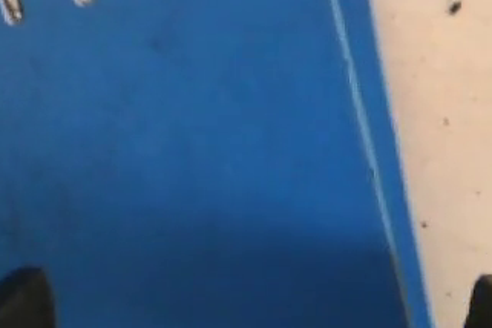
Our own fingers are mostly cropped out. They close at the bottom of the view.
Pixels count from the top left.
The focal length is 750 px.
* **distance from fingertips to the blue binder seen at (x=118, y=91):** 6 cm.
